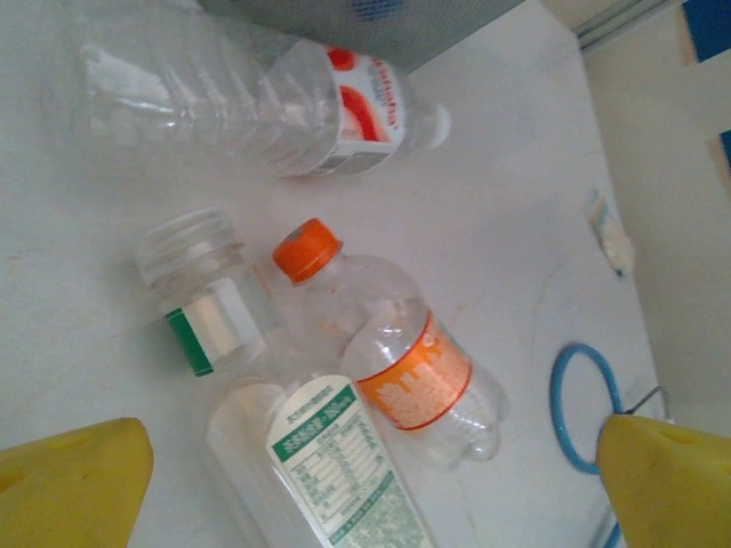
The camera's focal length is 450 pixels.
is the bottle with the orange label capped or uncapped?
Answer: It's capped.
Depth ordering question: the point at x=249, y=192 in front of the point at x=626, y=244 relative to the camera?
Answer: Yes
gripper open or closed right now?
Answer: The gripper is open, with its yellow fingers wide apart.
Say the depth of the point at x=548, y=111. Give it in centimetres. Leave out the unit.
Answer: 55.1
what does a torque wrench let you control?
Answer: How tightly a fastener is turned.
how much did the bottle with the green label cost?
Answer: Can't tell from a photo.
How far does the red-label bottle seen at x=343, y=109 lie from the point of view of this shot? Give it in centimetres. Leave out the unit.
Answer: 21.4
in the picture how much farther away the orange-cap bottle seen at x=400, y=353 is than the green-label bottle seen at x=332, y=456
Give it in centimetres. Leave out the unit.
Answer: 4.8
